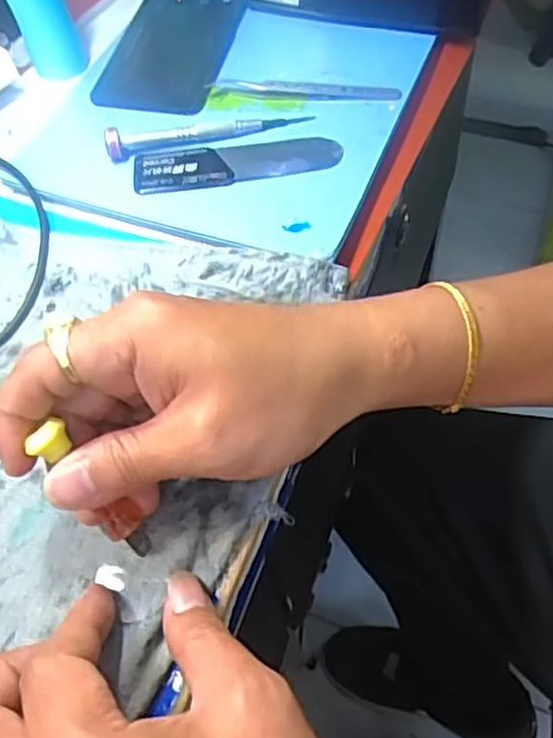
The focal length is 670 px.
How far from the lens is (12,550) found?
27.5 centimetres

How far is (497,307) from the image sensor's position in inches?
10.82

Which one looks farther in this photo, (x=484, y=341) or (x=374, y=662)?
(x=374, y=662)

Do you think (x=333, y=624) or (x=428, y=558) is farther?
(x=333, y=624)

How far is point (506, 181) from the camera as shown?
1506mm

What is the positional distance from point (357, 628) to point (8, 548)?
0.786 m

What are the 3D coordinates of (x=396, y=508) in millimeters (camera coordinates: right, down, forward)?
(96, 112, 541)

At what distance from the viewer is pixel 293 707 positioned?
213 mm

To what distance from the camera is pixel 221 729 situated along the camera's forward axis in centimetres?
20.2

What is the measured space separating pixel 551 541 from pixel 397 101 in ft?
1.071

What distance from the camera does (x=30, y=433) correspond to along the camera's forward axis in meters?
0.242

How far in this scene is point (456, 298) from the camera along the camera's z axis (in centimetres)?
27.6

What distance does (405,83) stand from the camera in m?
0.408

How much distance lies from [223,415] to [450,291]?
0.114 metres

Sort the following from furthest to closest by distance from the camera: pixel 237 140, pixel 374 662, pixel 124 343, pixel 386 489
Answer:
pixel 374 662 → pixel 386 489 → pixel 237 140 → pixel 124 343

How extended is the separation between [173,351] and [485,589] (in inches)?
15.63

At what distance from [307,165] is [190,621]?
253 mm

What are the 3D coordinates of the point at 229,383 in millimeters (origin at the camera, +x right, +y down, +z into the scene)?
(-16, 5, 229)

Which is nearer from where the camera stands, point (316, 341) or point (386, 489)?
point (316, 341)

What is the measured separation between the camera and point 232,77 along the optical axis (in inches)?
16.17

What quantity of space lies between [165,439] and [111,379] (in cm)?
2.9

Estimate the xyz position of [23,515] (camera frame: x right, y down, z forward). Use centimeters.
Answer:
(-10.6, 6.1, 28.2)

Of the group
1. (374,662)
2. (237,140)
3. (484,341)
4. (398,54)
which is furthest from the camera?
(374,662)
